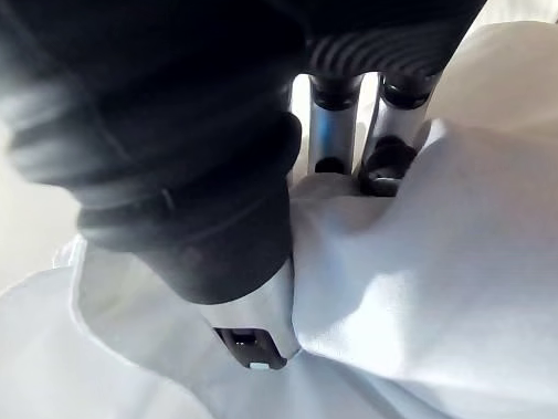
Q1. What's the distance between the surface at column 154, row 194 and the surface at column 91, row 221? Tell me briefly.
A1. Around 1.8 cm.

Q2. Please verify whether the lens is less than 3.3 cm from the surface at column 330, row 63.
A2. no

Q3. Tell me how far into the scene the surface at column 91, row 221 sits, measured from the camera. Tell me briefly.
A3. Looks like 7.5 cm.

Q4. For this image, is the camera closer to the surface at column 532, row 349 or not, when compared with the surface at column 419, row 126?
A4. yes

